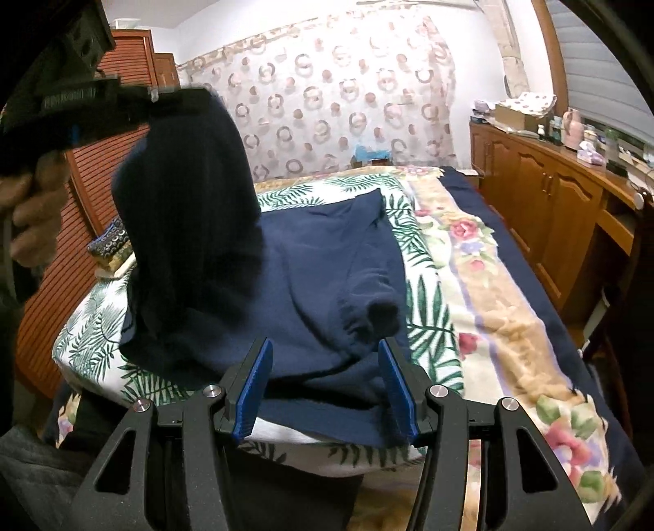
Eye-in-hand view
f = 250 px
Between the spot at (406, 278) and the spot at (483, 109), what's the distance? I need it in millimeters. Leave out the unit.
1937
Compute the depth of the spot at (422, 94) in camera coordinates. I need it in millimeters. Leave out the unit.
1463
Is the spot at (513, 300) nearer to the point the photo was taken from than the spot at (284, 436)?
No.
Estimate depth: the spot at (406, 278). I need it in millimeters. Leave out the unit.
214
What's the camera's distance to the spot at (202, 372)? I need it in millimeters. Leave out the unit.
168
